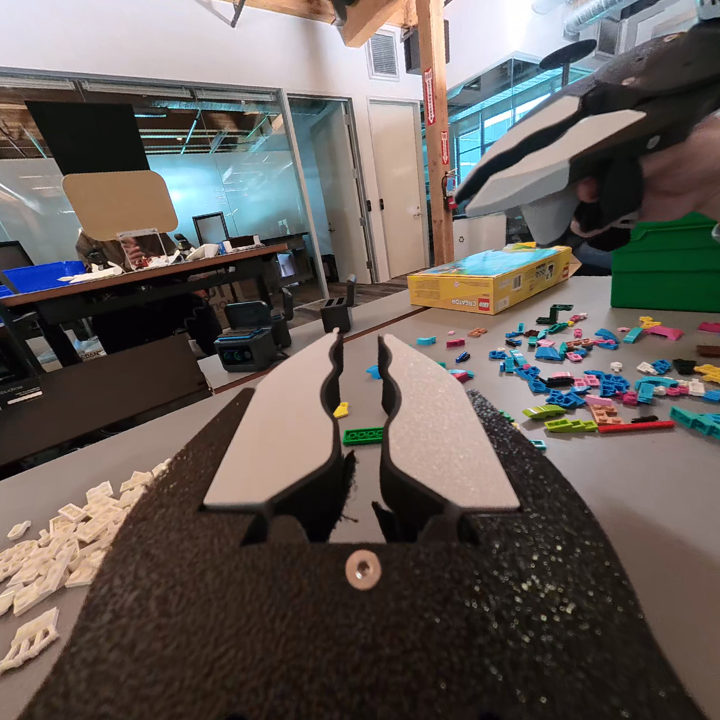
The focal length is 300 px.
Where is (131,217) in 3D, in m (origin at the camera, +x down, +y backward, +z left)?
(-0.597, -1.264, 0.956)

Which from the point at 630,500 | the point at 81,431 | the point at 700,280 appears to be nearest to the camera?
the point at 630,500

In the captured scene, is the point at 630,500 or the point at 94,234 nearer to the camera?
the point at 630,500

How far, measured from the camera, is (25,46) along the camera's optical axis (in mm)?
2317

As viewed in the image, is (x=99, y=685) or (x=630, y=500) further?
(x=630, y=500)

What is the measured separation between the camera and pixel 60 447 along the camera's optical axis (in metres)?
0.39

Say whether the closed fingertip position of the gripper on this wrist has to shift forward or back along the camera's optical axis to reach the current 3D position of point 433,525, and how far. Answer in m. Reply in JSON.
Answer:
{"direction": "back", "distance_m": 0.085}

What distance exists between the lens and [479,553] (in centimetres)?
5.2

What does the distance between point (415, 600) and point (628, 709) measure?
0.03 metres

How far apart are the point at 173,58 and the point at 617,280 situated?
13.693 ft

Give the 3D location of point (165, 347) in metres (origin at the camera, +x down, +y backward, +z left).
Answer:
(-0.018, -0.455, 0.292)

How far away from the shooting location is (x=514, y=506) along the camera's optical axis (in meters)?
0.06

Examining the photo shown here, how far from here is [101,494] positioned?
0.24 meters

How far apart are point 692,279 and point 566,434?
31.8 centimetres

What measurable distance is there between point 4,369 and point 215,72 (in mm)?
3353

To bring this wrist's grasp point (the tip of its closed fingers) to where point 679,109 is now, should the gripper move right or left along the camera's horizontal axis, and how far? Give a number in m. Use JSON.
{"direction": "right", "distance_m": 0.158}

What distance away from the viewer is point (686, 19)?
138.17 inches

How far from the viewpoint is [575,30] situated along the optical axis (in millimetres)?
3855

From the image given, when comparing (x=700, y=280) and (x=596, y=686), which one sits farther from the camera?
(x=700, y=280)

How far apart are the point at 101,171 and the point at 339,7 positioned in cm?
395.5

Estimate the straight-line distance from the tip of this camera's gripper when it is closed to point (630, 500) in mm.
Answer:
178

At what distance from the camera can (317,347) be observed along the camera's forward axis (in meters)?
0.12

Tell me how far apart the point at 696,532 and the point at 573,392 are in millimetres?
129

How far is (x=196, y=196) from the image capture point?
126.36 inches

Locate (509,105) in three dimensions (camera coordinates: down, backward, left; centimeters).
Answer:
(-385.9, -458.8, -227.0)

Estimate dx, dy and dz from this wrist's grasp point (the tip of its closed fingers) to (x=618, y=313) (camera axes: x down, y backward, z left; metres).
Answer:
(-0.054, -0.269, -0.353)

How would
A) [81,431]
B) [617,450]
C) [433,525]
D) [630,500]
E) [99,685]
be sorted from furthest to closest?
1. [81,431]
2. [617,450]
3. [630,500]
4. [433,525]
5. [99,685]
